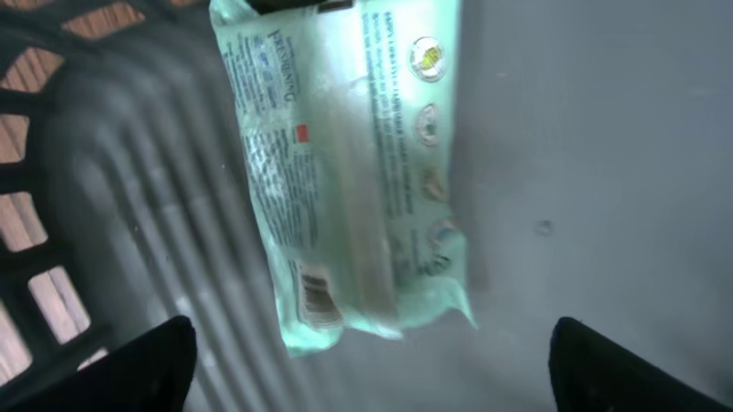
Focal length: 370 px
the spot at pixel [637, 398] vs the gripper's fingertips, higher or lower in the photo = Lower.
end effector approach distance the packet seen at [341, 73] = 4.0cm.
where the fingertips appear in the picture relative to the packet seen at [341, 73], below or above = Below.
